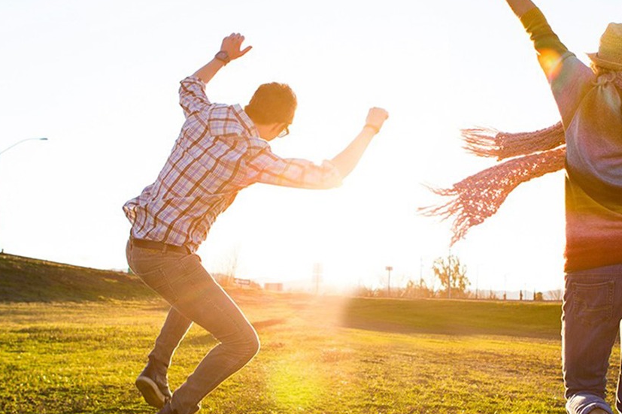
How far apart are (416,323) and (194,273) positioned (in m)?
35.9

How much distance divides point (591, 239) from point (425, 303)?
47566mm

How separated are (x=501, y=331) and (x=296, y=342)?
19629 millimetres

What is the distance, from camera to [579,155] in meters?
3.44

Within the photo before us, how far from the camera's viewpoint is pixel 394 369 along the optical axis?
41.8 ft

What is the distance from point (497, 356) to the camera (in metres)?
17.6

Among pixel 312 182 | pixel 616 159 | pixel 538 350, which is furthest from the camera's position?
pixel 538 350

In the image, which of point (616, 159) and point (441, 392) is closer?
point (616, 159)

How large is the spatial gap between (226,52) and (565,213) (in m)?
2.70

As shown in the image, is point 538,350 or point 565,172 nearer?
point 565,172

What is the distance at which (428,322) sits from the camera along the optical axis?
130 feet

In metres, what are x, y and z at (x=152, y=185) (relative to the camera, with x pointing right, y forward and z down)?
(-1.03, 4.42, -0.14)

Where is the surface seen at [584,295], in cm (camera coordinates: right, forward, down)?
(145, 343, 47)

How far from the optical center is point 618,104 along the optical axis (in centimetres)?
336

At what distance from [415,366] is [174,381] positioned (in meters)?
5.35

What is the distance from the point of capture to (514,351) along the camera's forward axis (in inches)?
784

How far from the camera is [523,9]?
3773 mm

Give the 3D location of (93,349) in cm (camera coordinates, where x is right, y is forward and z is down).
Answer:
(-473, 1488, 313)

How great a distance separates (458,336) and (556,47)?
26.5 m

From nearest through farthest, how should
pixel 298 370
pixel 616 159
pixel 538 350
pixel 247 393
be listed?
pixel 616 159 < pixel 247 393 < pixel 298 370 < pixel 538 350

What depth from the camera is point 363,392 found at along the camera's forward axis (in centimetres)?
957

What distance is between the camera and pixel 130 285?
56.2m

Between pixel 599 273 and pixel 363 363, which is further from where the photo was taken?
pixel 363 363
